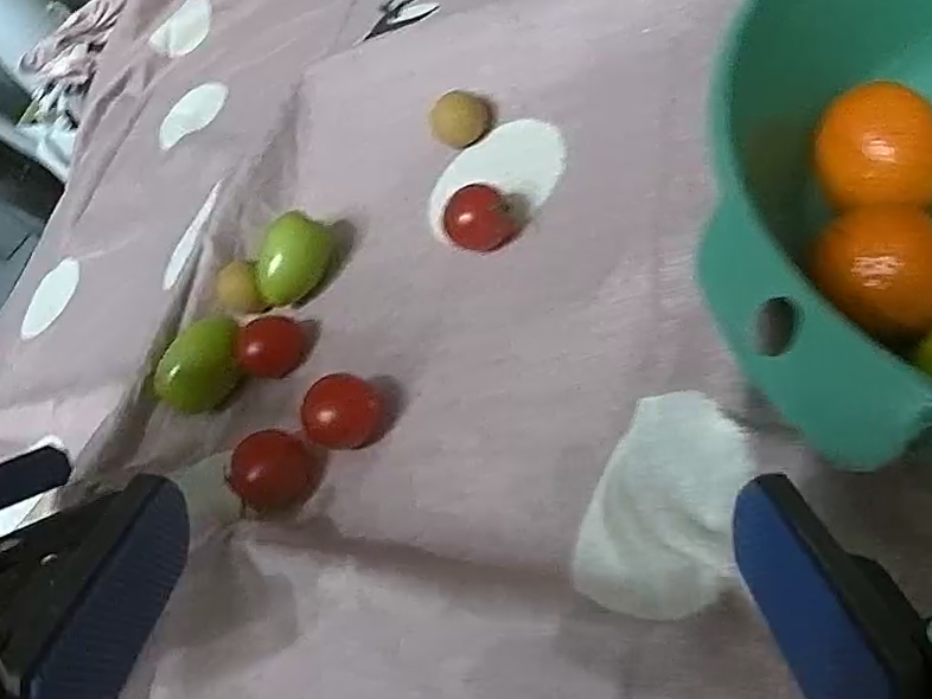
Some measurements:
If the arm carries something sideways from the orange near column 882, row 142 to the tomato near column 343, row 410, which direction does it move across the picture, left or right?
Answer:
left
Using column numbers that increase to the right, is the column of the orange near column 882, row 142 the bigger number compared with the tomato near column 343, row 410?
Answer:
yes
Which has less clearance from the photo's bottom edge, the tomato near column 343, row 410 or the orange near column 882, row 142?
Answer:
the tomato
